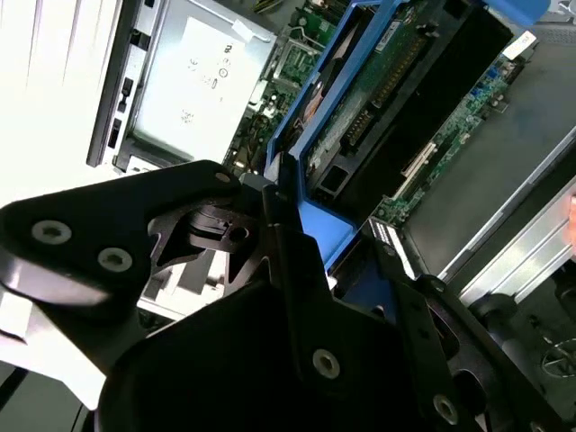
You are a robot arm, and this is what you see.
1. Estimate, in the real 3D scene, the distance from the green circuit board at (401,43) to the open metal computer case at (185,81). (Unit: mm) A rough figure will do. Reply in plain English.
roughly 197 millimetres
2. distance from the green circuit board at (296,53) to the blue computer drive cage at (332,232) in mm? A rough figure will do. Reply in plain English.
Roughly 305 millimetres in a straight line.
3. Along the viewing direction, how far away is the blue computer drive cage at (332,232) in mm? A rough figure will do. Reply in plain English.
The blue computer drive cage at (332,232) sits about 138 millimetres away.
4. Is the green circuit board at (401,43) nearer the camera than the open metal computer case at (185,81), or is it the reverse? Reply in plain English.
Looks like the green circuit board.
